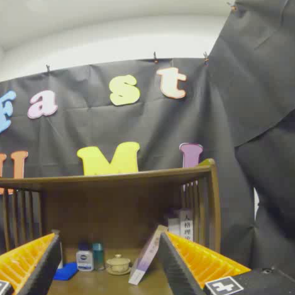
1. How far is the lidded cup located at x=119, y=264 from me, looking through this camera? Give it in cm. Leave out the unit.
56.6
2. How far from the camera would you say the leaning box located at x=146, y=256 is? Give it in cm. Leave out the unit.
50.7
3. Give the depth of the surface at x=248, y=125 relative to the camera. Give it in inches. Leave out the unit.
38.1
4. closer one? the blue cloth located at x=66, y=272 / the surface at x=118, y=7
blue cloth located at x=66, y=272
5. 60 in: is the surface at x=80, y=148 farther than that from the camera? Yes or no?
No.
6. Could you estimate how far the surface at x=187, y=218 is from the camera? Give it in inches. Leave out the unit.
20.9
